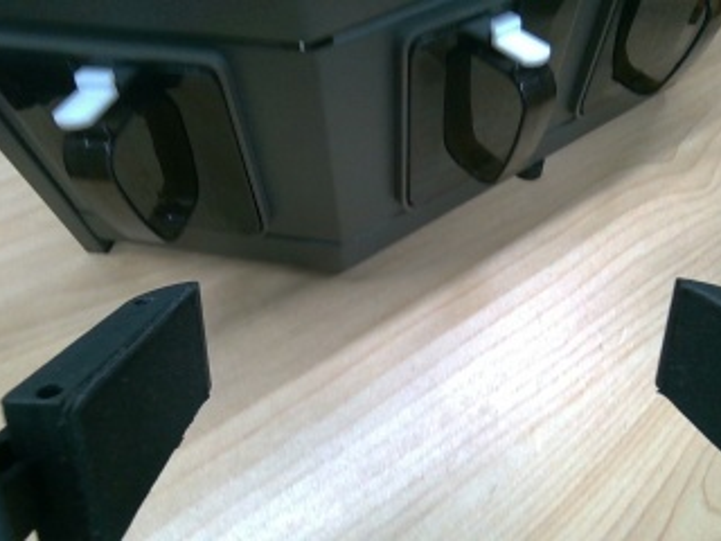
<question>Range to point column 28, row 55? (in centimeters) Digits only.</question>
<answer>15.0</answer>
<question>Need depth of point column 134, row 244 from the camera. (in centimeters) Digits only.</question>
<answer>25.1</answer>
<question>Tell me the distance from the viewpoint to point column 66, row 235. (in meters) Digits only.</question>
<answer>0.258</answer>
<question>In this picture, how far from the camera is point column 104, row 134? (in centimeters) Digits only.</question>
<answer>14.7</answer>
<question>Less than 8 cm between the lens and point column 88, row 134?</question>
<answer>no</answer>
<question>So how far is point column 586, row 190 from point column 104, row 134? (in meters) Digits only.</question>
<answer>0.220</answer>
